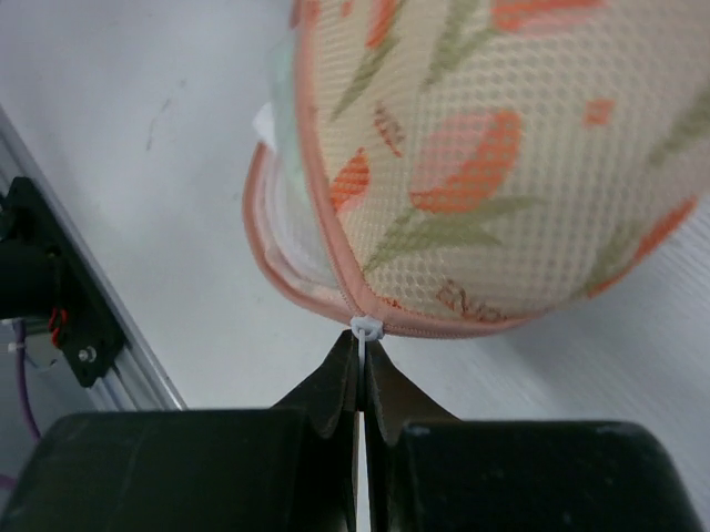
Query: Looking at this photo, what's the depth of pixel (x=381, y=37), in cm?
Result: 12.3 centimeters.
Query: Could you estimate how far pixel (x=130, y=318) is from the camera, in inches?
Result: 13.5 inches.
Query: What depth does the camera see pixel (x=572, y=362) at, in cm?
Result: 18.8 centimeters.
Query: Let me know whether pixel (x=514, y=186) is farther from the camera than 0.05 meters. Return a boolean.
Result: True
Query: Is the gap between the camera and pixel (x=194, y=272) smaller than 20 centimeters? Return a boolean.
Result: False
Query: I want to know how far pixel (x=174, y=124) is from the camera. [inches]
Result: 11.9 inches.
